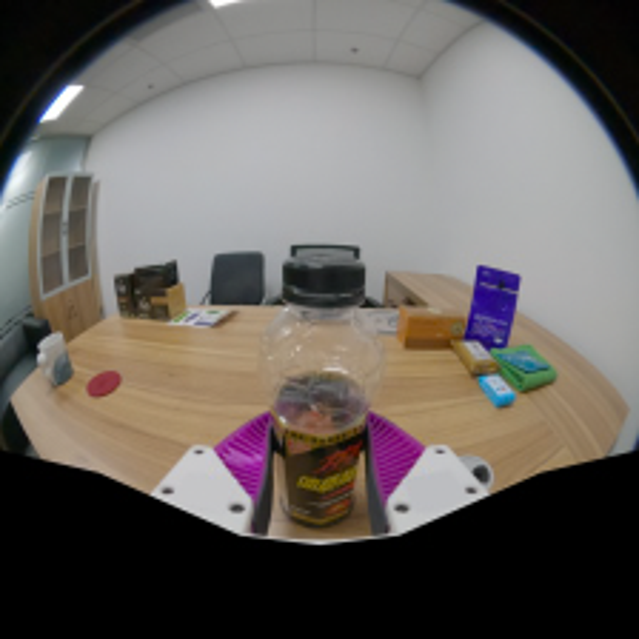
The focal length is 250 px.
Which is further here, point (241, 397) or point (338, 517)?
point (241, 397)

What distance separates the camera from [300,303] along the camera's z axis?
96mm

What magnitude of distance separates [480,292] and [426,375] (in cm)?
25.4

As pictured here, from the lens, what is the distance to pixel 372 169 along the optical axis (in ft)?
5.230

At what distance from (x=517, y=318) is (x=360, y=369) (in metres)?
1.014

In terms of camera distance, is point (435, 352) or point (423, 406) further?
point (435, 352)

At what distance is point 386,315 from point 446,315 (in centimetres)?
23.6

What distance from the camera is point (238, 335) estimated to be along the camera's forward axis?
0.575m

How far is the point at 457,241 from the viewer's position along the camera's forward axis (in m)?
1.392

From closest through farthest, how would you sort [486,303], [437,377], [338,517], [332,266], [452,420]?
[332,266] → [338,517] → [452,420] → [437,377] → [486,303]

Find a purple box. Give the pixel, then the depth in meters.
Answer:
(494, 303), 0.482 meters

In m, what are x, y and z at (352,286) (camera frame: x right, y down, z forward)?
(0.012, -0.012, 0.095)

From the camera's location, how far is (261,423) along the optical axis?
122 mm

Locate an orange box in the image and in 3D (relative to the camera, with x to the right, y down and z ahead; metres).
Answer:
(432, 329), at (0.244, 0.025, 0.510)

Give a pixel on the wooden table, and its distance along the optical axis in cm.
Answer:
(172,400), 32.8 cm

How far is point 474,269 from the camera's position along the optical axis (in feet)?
4.030

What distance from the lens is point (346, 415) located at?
0.331 feet

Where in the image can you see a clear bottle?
[320, 423]

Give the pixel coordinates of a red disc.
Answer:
(104,380)

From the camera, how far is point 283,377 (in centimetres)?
9.7

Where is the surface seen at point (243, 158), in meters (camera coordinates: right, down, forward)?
(-0.590, -1.221, 1.549)

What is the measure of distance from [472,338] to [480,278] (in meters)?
0.147
